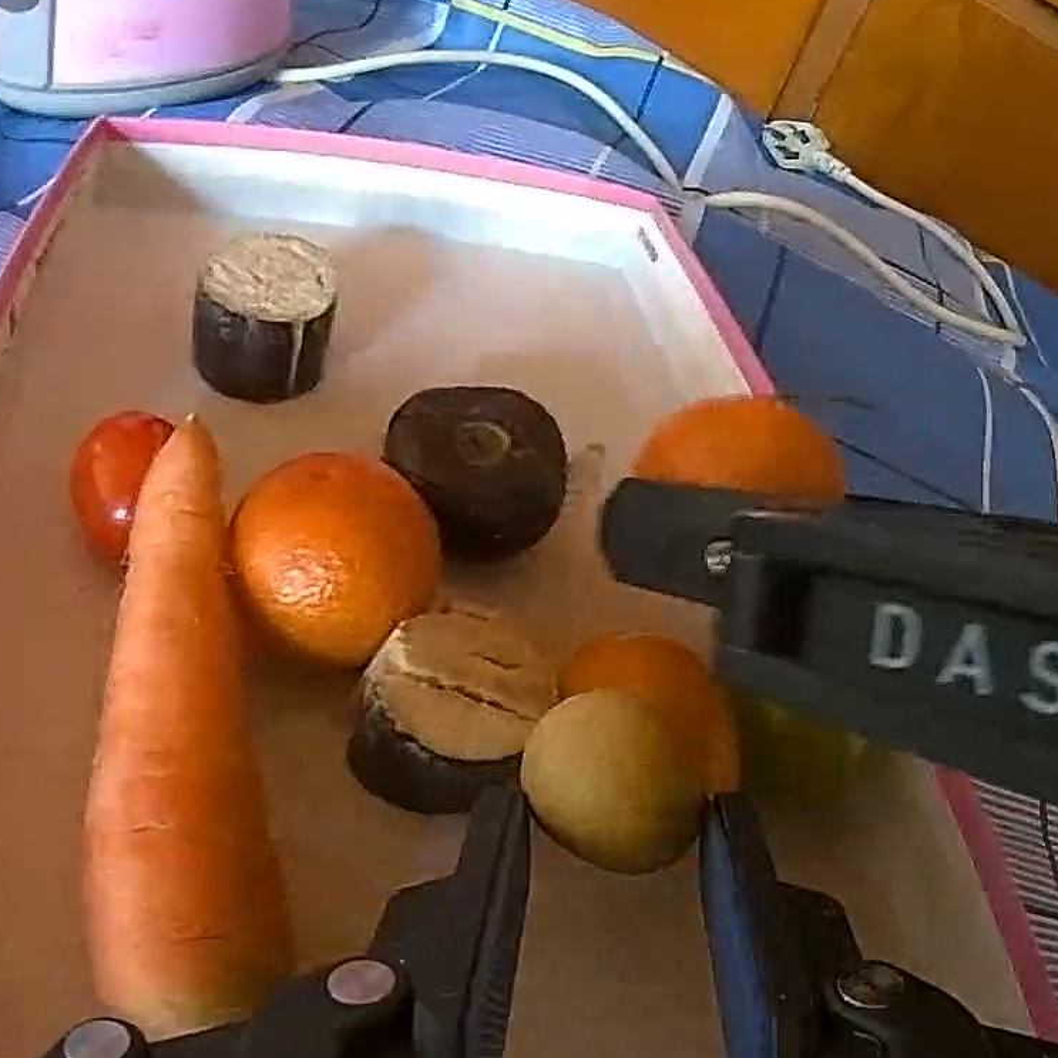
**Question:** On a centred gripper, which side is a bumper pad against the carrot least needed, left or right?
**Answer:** right

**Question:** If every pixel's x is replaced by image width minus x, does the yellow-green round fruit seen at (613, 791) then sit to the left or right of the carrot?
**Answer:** left

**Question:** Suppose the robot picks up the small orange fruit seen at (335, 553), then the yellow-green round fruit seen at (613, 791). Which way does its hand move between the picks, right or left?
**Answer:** right

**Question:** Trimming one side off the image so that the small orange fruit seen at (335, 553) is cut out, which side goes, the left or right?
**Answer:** left

